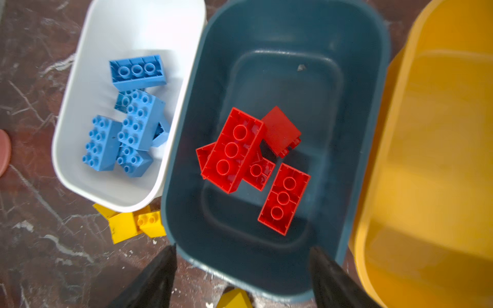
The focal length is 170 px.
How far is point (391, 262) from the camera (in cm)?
17.3
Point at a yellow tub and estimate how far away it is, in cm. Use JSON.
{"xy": [422, 243], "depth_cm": 16.9}
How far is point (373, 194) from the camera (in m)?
0.13
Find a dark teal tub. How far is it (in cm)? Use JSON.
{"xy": [298, 56], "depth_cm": 20.6}
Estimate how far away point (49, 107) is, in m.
0.32
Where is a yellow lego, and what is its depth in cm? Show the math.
Location: (149, 223)
Endpoints: (147, 213), (153, 237)
Size in the image = √((153 − 147)² + (237 − 213)²) = 25 px
Actual size ≈ 3.3 cm
Distance from the camera = focal length × actual size / size in the image = 170 × 3.3 / 25 = 22.4 cm
